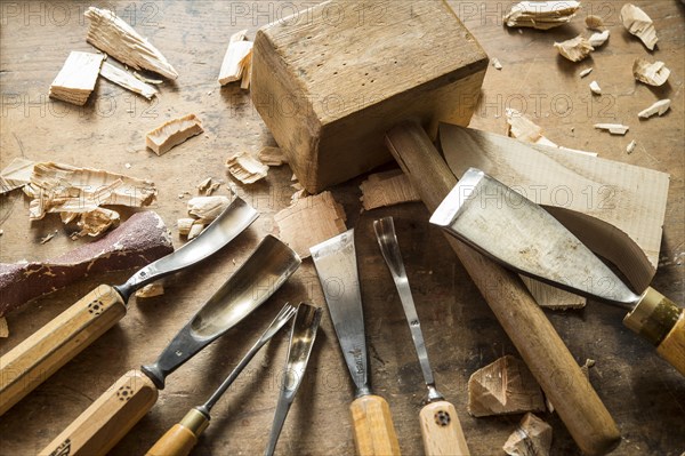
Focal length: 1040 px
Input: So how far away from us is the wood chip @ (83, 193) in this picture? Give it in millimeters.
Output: about 543 mm
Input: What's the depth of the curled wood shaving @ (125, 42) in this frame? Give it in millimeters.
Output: about 590 mm
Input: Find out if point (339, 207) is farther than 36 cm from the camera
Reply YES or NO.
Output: YES
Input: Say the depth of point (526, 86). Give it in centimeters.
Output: about 59.6 cm
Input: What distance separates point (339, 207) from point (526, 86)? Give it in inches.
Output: about 5.4 in
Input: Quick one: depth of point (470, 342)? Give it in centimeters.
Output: about 51.6 cm
